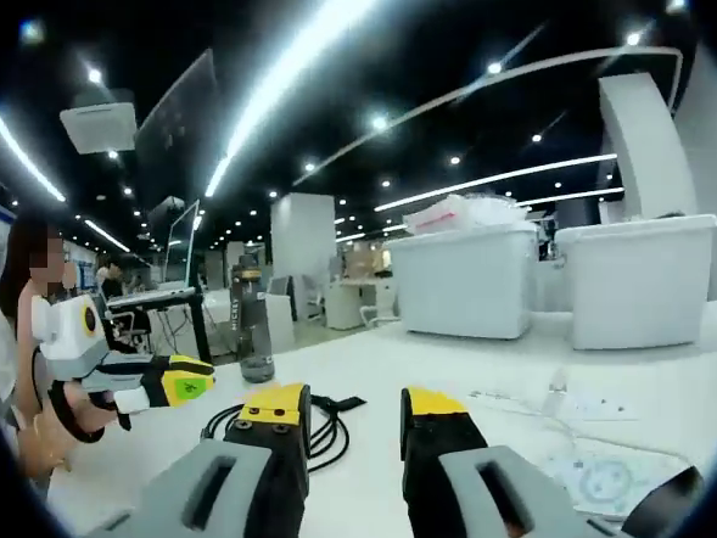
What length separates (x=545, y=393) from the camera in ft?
0.874

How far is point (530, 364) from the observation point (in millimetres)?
374

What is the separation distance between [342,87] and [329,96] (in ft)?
0.749

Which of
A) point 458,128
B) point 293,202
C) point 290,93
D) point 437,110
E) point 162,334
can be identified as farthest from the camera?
point 293,202

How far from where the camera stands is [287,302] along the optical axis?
2.126m

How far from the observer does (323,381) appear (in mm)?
449

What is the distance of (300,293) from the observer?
470.7cm

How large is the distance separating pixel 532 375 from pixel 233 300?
0.535m

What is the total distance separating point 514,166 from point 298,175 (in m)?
4.175

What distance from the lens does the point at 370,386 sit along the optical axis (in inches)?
16.30

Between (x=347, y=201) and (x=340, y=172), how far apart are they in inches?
39.44

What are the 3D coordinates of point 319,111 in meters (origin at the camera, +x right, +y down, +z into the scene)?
(-0.503, -2.001, 2.805)

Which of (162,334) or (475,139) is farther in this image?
(475,139)

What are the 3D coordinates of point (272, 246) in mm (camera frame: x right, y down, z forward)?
(-1782, -459, 5090)

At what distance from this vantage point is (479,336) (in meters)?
0.578

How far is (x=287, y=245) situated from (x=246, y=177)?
5.172 feet

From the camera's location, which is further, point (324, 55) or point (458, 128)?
point (458, 128)

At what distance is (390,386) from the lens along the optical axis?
40.8 centimetres

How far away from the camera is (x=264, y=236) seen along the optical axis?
5273mm

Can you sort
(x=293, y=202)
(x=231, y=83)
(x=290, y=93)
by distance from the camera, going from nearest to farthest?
1. (x=231, y=83)
2. (x=290, y=93)
3. (x=293, y=202)

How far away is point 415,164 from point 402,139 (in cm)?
86.7

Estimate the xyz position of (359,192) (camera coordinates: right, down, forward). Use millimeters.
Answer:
(26, -1684, 5528)
